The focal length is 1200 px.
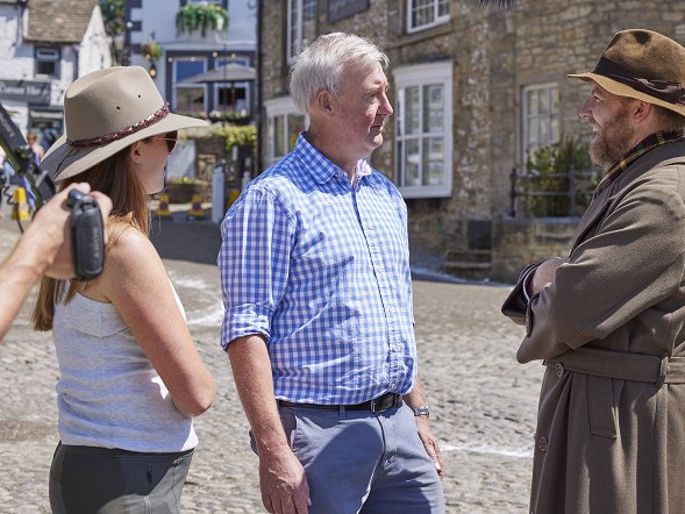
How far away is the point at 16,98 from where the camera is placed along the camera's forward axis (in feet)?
136

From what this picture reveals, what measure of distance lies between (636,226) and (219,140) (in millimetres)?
32684

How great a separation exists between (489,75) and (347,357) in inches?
631

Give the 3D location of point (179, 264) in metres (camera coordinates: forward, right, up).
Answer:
(17.95, -2.42, -0.11)

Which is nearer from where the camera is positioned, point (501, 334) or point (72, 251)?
point (72, 251)

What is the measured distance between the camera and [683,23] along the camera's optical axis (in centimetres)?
1651

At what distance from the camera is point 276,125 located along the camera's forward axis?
26.8 metres

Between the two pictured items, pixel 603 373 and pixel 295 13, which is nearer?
pixel 603 373

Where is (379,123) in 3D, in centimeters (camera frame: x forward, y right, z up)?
(329, 10, 36)

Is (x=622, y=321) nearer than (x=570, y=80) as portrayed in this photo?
Yes

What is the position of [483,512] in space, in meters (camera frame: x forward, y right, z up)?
(5.48, 0.64, -1.16)

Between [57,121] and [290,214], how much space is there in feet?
134

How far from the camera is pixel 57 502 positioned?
109 inches

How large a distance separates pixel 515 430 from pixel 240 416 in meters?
1.73

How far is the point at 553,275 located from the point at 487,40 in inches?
625

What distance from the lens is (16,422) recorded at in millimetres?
7395

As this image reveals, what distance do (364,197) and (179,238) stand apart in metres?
19.2

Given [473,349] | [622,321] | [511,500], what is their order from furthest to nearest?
[473,349], [511,500], [622,321]

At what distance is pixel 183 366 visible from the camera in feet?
8.76

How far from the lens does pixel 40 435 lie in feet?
23.1

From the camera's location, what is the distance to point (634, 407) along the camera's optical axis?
311 cm

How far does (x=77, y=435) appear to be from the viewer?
2798mm

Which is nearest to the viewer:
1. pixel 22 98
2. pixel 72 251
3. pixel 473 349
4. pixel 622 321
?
pixel 72 251
